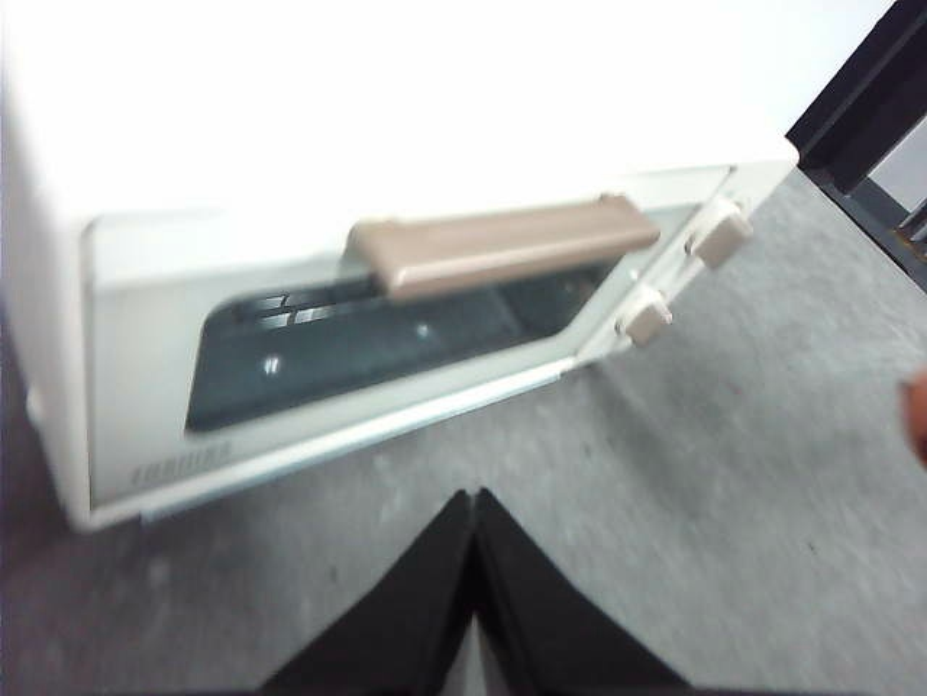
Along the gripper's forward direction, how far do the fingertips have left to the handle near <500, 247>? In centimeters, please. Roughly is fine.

12 centimeters

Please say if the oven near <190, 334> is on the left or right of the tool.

Left

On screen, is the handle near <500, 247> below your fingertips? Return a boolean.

False

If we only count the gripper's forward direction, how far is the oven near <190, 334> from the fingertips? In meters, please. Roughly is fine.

0.10 meters

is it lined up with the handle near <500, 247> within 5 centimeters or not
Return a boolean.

True

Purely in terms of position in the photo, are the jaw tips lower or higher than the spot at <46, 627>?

Higher

